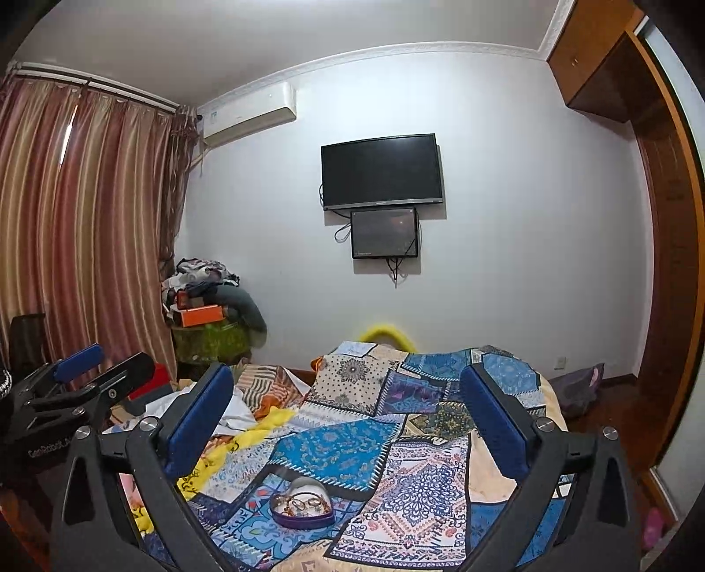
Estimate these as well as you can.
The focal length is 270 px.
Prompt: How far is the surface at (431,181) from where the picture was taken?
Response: 143.1 cm

